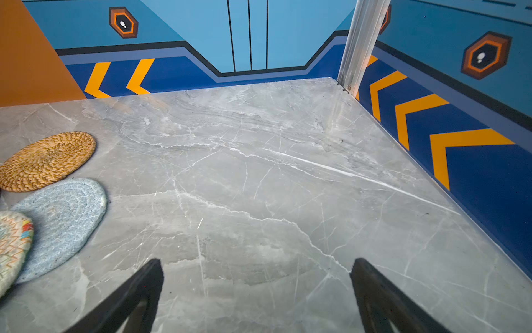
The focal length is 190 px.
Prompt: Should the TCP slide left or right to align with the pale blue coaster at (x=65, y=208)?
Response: left

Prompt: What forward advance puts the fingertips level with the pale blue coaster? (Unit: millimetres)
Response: 104

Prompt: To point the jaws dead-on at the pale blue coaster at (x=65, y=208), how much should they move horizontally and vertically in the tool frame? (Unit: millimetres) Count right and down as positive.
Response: [-214, 50]

